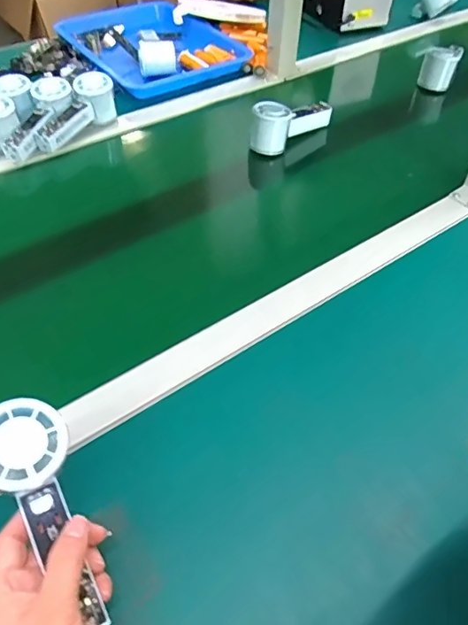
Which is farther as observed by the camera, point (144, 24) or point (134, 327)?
point (134, 327)

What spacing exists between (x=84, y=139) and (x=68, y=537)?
0.630 metres

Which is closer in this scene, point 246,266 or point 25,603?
point 25,603

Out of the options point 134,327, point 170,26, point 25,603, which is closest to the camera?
point 25,603

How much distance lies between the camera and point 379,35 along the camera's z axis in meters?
1.046

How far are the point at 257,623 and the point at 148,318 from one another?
3.246 ft

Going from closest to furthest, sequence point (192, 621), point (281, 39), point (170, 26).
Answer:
point (192, 621), point (281, 39), point (170, 26)

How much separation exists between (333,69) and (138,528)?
1013 millimetres

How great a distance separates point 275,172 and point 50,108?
1.123ft

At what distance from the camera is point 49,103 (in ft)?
2.366

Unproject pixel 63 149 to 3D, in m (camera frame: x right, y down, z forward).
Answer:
(-0.254, -0.243, 0.739)

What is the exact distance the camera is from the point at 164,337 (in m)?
1.293

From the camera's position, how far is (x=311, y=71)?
1.056 metres

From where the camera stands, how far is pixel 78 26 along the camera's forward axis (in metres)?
0.945

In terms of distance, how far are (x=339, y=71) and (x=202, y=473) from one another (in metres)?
0.948

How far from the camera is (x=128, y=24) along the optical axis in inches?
39.76

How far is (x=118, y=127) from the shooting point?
79.7 cm

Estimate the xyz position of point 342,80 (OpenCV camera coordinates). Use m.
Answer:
(0.239, -0.511, 1.092)

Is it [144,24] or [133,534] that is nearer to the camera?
[133,534]

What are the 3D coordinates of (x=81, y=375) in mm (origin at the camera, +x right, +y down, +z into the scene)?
(-380, 158, 1249)

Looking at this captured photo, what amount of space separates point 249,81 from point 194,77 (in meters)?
0.098

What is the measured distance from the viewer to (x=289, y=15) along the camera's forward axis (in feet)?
2.694

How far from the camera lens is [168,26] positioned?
3.278ft
